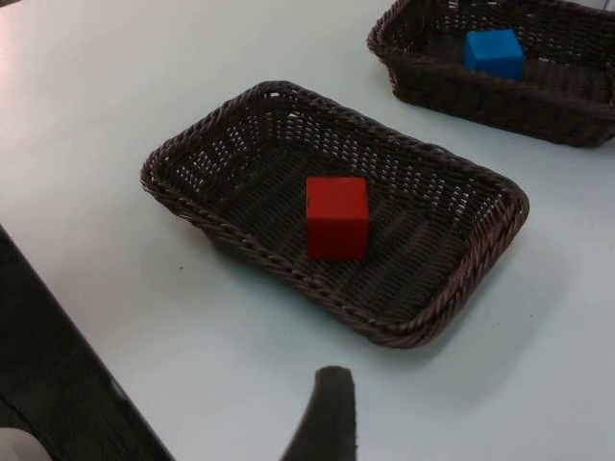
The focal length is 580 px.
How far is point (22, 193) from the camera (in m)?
0.574
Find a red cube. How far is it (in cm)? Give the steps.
Location: (336, 206)
Edge pixels: (337, 177), (337, 257)
Apparent size = 257 - 177 = 80 px
True size ≈ 6.8 cm
Depth = focal length * true size / apparent size = 580 * 6.8 / 80 = 49.3 cm
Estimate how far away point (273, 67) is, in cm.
72.1
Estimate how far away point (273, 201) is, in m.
0.548
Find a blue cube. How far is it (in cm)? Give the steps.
Location: (494, 52)
Edge pixels: (464, 54), (523, 54)
Apparent size = 523 - 464 = 59 px
True size ≈ 5.9 cm
Depth = focal length * true size / apparent size = 580 * 5.9 / 59 = 58.0 cm
